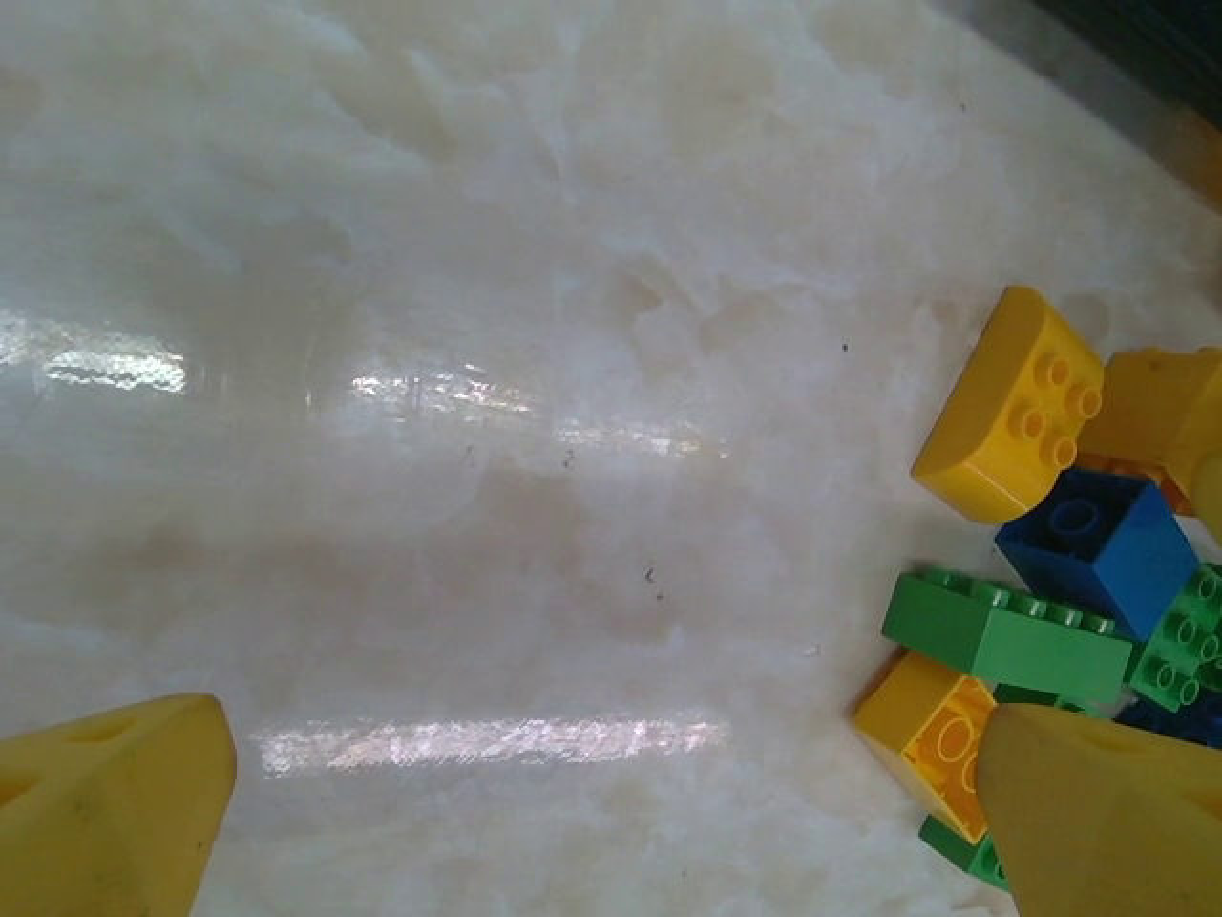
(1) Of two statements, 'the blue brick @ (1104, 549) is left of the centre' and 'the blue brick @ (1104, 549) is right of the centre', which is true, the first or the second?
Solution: the second
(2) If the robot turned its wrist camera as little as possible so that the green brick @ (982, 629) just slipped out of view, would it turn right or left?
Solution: left
